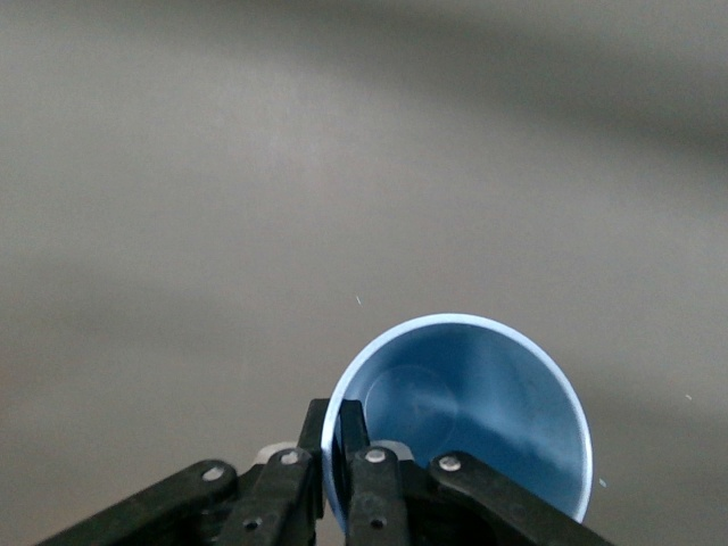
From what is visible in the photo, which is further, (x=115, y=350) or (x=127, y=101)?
(x=115, y=350)

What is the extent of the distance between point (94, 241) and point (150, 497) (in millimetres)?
610

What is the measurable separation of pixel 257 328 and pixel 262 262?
0.299 ft

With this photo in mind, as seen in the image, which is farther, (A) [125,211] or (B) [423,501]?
(A) [125,211]

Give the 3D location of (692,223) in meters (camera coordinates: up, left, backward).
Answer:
(0.067, -0.399, -0.537)

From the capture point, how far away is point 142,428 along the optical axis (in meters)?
0.640

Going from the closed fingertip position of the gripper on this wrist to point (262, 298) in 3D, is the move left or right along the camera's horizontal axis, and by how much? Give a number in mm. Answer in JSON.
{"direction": "left", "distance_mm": 132}

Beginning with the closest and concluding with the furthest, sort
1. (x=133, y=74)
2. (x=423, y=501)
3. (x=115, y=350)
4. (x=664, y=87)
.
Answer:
(x=423, y=501) < (x=664, y=87) < (x=133, y=74) < (x=115, y=350)

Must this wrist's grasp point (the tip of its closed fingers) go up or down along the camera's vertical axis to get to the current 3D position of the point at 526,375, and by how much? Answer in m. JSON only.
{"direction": "up", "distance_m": 0.022}

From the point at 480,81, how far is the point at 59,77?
21.50 inches

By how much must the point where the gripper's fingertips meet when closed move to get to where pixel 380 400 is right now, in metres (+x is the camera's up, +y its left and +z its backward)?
(0.002, -0.017, -0.053)

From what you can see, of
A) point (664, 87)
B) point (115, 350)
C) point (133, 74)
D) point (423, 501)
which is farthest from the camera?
point (115, 350)

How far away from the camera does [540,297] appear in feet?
1.855

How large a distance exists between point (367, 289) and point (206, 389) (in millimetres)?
273

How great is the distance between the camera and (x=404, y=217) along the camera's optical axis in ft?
1.856

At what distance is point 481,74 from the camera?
0.534 metres

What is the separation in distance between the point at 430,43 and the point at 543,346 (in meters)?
0.407

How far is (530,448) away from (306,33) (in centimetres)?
54.0

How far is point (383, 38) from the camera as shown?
1.763ft

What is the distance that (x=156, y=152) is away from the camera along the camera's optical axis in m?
0.580

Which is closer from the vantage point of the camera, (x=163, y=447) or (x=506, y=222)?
(x=506, y=222)

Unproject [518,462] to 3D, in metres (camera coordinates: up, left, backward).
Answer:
(-0.080, -0.065, -0.189)

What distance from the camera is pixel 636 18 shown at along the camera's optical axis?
0.511m

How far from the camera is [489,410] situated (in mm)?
205

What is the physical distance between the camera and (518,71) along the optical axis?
0.530 meters

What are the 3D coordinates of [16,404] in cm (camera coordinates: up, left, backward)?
(-18.9, 52.4, -65.2)

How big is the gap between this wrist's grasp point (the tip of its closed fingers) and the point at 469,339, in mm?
70
